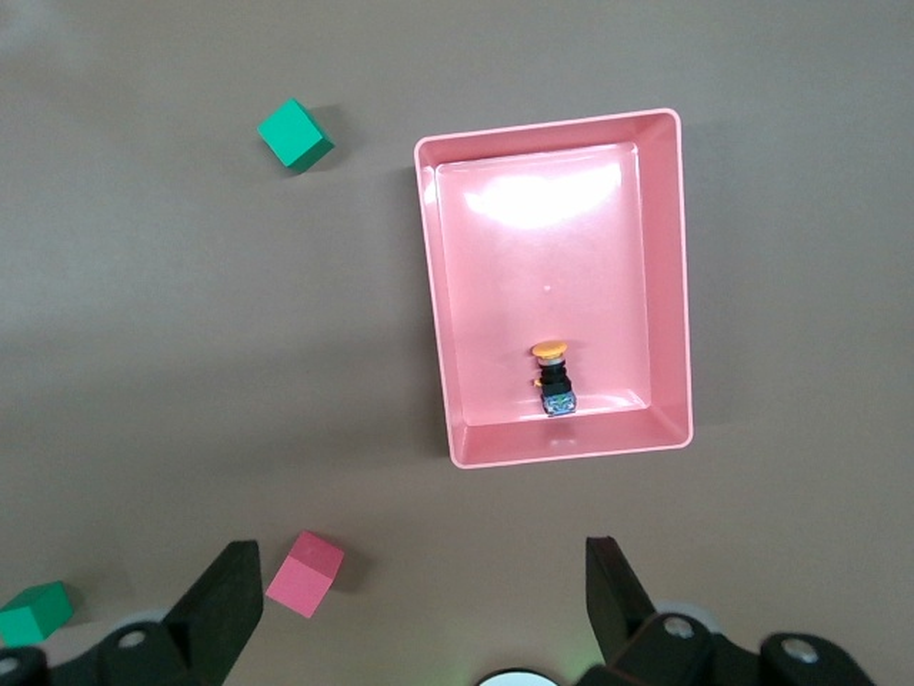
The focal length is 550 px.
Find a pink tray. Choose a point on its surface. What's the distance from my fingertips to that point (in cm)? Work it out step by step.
Where the fingertips would meet: pixel (423, 546), depth ≈ 16.4 cm
Pink tray: pixel (553, 222), depth ≈ 60.0 cm
Ahead = object depth - fingertip depth = 60.0 - 16.4 = 43.6 cm
Right of the fingertips ≈ 11.2 cm
Down from the fingertips ≈ -19.3 cm
Total distance = √(ahead² + right² + down²) = √(43.6² + 11.2² + (-19.3)²) = 49.0 cm
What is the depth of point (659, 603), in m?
0.687
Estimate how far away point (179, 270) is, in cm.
62.4
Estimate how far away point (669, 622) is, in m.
0.105
